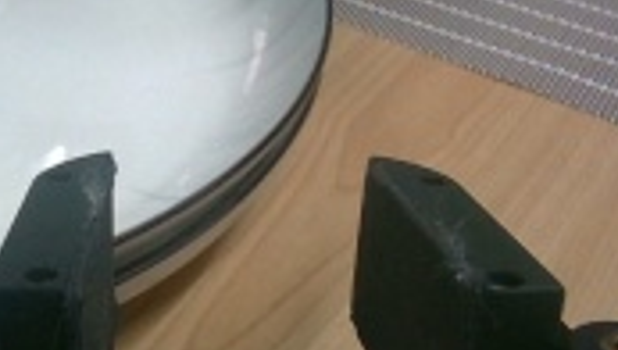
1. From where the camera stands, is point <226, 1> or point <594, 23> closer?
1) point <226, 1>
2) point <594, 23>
1)
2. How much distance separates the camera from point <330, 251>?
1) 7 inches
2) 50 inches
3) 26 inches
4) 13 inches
1)
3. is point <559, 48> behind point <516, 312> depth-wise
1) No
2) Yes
2)
